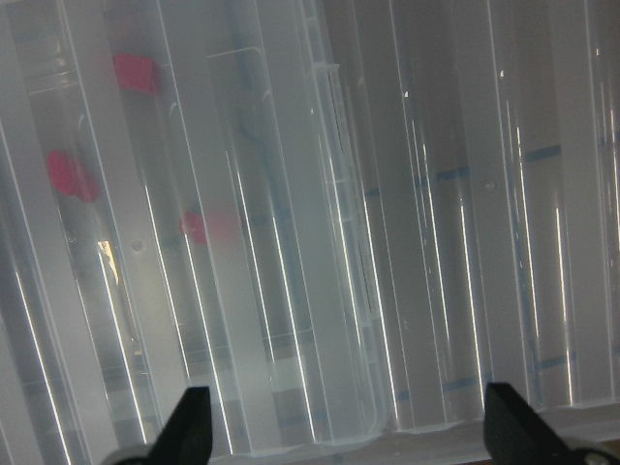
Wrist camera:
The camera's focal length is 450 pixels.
axial distance tip to the red block at x=137, y=72: 16.6cm
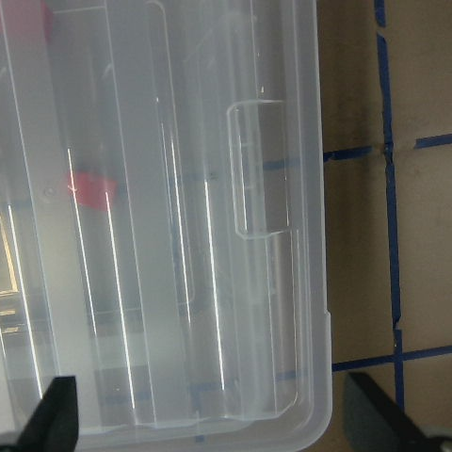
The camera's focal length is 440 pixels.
axial distance tip to the red block at x=90, y=188: 21.8cm
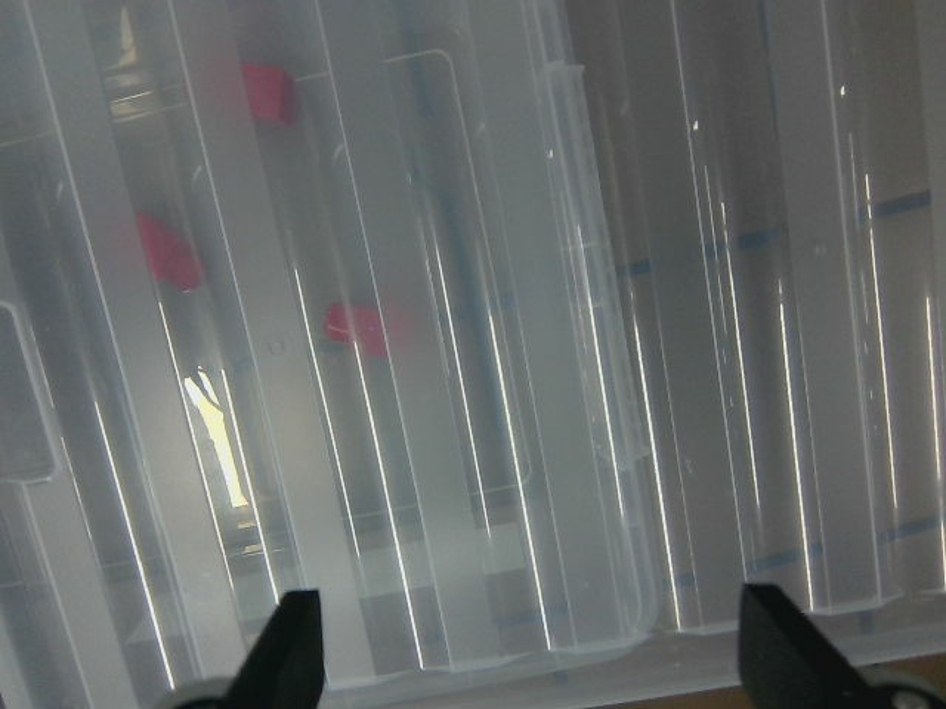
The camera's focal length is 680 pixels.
axial distance tip to the red block at x=271, y=89: 16.6cm
